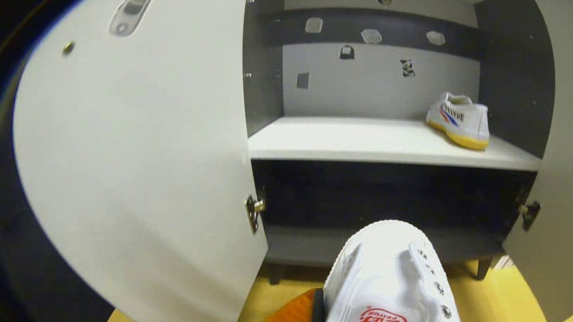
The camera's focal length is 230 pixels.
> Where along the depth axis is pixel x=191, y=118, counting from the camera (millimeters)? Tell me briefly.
About 191 mm from the camera.
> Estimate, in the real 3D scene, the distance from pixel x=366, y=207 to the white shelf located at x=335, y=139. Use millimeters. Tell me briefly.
Best guess: 231 mm.
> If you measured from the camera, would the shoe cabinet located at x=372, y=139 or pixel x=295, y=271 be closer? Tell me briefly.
Looks like the shoe cabinet located at x=372, y=139.
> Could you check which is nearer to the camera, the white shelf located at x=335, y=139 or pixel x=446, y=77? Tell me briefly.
The nearer one is the white shelf located at x=335, y=139.
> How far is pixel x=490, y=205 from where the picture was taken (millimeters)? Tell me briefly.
I'd say 326 mm.
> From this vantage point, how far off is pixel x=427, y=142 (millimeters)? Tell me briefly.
Around 289 mm.
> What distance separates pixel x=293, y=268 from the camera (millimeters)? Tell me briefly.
Close to 465 mm.
